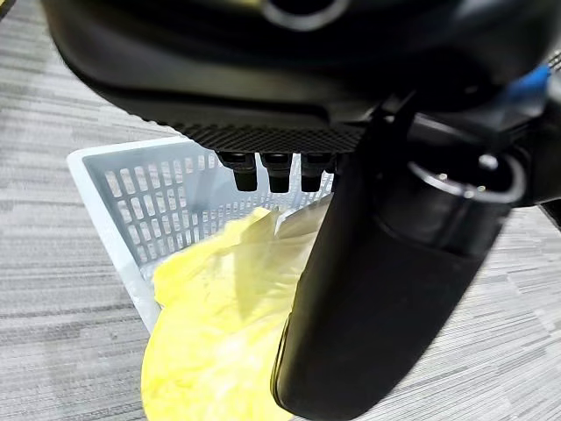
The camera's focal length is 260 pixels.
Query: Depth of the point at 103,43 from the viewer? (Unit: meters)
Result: 0.044 meters.
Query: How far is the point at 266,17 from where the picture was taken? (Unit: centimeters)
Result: 4.2 centimeters.
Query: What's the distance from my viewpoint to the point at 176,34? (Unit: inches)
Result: 1.7 inches.
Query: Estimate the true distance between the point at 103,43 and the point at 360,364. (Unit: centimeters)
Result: 9.1 centimeters.
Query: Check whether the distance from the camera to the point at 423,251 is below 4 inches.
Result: Yes.
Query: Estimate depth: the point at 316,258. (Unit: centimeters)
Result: 7.3 centimeters.
